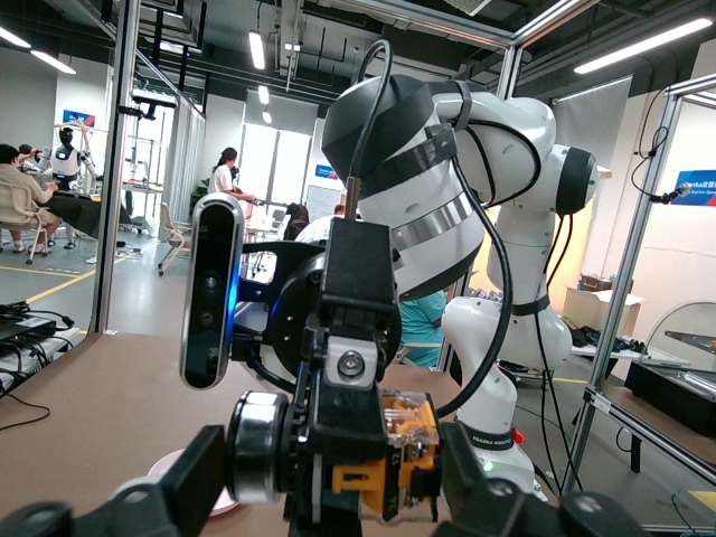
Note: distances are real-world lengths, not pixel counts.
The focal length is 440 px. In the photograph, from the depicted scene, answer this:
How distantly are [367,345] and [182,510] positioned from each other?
2.86 inches

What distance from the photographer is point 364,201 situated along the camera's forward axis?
0.34 m

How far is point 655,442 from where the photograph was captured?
1.40 meters

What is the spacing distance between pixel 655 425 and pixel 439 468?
1.68m

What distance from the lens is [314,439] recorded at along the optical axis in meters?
0.13

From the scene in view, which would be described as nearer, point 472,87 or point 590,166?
point 472,87

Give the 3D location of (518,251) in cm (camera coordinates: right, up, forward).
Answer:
(25.4, 3.6, 69.9)

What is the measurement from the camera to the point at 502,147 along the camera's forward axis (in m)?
0.55

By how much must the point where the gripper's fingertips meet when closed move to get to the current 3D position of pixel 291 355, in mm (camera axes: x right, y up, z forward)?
(-28, 17, 74)

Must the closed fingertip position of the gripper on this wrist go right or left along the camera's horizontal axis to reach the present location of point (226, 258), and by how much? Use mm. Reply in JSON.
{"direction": "left", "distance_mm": 55}

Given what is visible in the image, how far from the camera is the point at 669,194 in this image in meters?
1.63

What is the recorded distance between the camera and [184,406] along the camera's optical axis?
3.356 ft

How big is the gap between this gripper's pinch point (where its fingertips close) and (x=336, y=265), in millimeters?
66

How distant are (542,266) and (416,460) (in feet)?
2.12

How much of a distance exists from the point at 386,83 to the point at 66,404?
102.3 cm

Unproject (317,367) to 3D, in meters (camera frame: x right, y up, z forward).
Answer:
(-0.015, -0.033, 0.151)

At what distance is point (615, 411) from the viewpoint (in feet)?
5.14

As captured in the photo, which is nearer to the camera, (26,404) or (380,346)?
(380,346)

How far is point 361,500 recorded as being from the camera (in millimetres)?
144

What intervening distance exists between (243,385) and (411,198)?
1011 mm

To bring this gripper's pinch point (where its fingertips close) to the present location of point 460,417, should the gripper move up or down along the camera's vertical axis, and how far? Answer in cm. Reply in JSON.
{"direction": "down", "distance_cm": 23.6}

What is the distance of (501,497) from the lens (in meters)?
0.10

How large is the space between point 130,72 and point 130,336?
0.80 metres

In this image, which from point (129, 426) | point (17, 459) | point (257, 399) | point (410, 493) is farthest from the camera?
point (129, 426)

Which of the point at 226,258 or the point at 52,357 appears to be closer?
the point at 226,258

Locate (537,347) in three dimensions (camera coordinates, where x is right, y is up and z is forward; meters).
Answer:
(0.312, -0.131, 0.765)

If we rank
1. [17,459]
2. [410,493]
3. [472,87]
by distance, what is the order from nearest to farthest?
[410,493] → [472,87] → [17,459]
